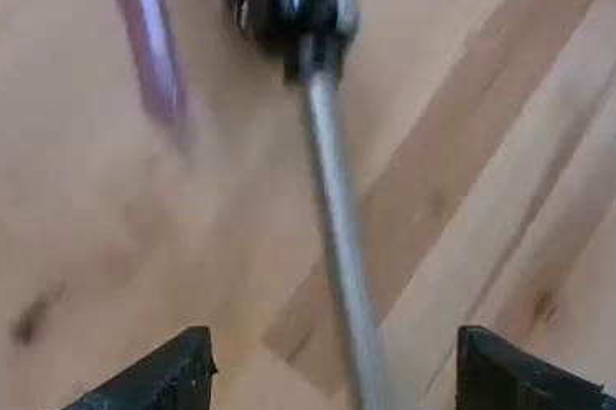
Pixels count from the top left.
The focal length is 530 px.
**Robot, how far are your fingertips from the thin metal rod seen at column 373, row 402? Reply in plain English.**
Distance from the claw tips to the thin metal rod seen at column 373, row 402 is estimated at 5.5 inches.

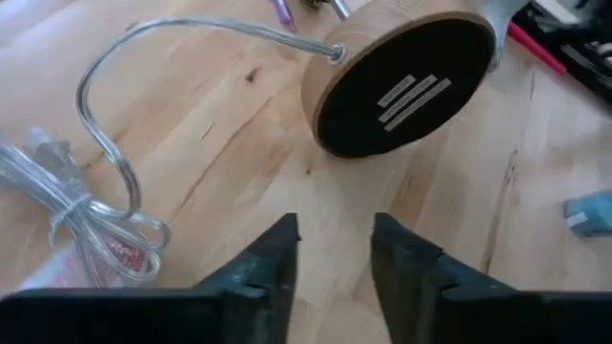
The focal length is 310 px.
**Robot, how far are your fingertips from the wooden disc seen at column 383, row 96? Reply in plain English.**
Distance from the claw tips to the wooden disc seen at column 383, row 96 is estimated at 5.6 inches.

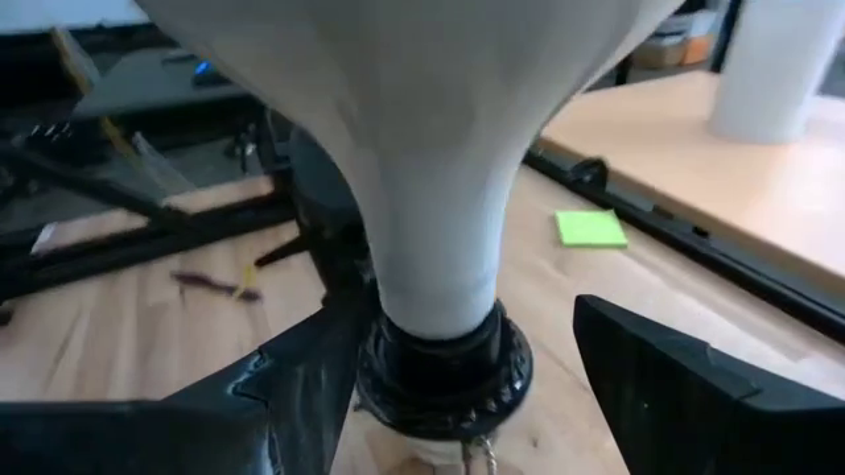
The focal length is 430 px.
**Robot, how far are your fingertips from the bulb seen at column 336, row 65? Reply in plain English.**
Distance from the claw tips to the bulb seen at column 336, row 65 is estimated at 2.6 inches.

